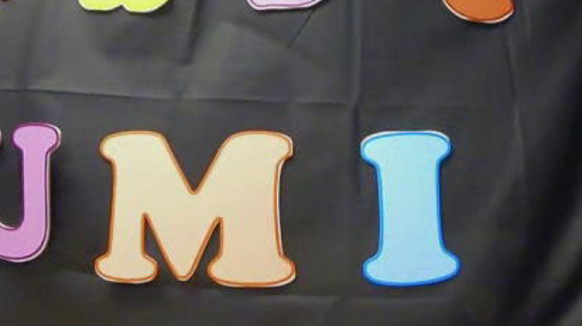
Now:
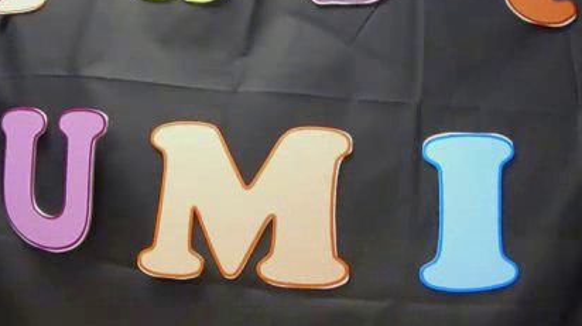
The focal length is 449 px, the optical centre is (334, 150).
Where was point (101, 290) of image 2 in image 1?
[62, 296]
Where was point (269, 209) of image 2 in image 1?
[215, 213]
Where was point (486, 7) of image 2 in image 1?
[423, 6]
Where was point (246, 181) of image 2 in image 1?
[192, 186]
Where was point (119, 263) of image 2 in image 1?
[77, 270]
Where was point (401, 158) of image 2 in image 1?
[341, 159]
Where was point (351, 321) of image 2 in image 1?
[300, 317]
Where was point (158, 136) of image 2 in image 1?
[108, 146]
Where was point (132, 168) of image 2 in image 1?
[84, 178]
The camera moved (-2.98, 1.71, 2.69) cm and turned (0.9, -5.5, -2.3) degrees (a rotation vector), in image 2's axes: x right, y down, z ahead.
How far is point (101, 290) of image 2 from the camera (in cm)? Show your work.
In image 1: (62, 296)
Lens distortion: too large to triangulate
Depth ≈ 72.1 cm
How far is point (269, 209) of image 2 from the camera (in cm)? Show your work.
In image 1: (215, 213)
Lens distortion: too large to triangulate
Depth ≈ 75.4 cm
